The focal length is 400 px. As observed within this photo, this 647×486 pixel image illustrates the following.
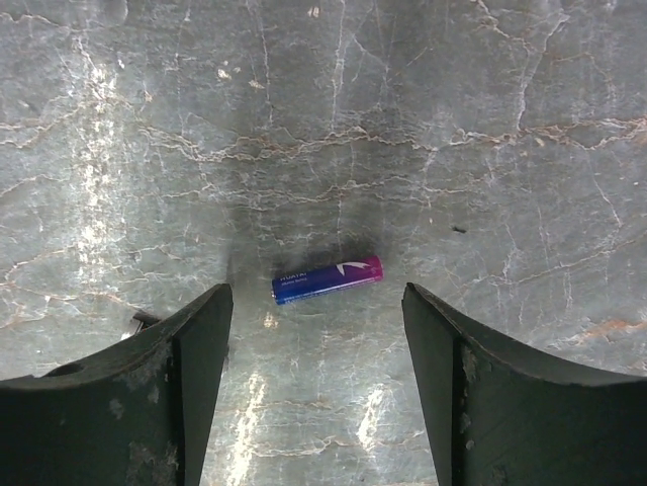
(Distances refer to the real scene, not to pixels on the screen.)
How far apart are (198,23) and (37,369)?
5.72 inches

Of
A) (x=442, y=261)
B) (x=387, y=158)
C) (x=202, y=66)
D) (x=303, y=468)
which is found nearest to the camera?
(x=202, y=66)

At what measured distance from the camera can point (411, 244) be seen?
0.527 ft

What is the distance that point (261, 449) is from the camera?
0.192m

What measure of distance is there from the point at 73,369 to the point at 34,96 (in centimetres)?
9.3

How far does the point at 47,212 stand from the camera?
0.135 m

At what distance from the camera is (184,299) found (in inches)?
6.10

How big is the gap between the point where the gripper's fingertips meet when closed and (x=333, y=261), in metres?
0.016

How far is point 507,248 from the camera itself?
6.63 inches

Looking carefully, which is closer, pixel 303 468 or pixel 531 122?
pixel 531 122

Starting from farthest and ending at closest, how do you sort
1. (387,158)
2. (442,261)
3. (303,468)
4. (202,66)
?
(303,468) > (442,261) > (387,158) > (202,66)

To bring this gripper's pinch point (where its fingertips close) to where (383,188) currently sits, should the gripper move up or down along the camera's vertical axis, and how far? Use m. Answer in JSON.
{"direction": "up", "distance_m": 0.039}

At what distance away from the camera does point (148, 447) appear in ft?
0.243

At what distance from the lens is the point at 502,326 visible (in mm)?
185

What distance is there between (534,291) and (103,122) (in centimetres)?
18.6

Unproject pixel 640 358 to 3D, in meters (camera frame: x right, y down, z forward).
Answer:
(0.169, 0.061, 0.208)

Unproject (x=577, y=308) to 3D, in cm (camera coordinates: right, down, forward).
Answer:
(12.3, 3.1, 18.7)

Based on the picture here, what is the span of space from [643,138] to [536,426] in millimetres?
157

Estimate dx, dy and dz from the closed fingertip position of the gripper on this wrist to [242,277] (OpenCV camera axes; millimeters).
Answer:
(-29, -5, 6)

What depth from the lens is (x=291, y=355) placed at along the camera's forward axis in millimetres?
173

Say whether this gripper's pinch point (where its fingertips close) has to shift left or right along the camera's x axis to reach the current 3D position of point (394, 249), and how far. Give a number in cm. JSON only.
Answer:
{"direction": "right", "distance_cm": 3.2}

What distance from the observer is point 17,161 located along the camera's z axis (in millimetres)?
127

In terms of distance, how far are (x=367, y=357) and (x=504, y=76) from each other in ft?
0.415

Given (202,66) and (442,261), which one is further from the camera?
(442,261)

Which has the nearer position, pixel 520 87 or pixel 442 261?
pixel 520 87

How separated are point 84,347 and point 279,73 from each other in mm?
130

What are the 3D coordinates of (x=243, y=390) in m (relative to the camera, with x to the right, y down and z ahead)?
(-0.035, 0.066, 0.177)
